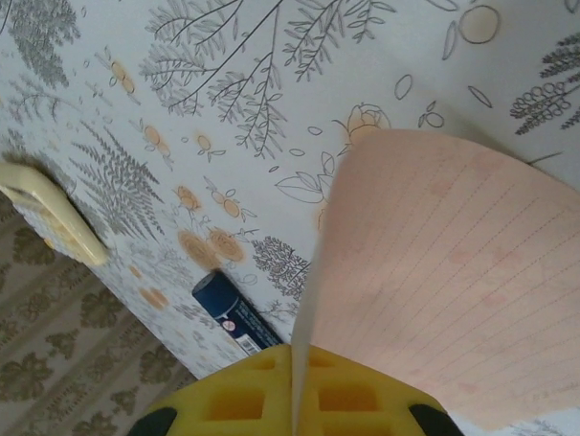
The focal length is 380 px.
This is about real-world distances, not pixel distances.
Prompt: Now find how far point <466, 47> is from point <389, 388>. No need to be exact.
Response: approx 0.09 m

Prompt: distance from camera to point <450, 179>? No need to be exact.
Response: It's about 0.12 m away.

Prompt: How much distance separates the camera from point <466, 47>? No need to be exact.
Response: I'd estimate 0.10 m.

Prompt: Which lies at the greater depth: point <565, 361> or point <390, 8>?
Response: Point <565, 361> is further away.

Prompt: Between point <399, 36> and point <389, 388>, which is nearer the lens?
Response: That would be point <389, 388>.

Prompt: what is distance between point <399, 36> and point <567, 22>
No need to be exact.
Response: They're about 0.04 m apart.

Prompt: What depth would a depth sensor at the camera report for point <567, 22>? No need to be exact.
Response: Looks like 0.08 m.

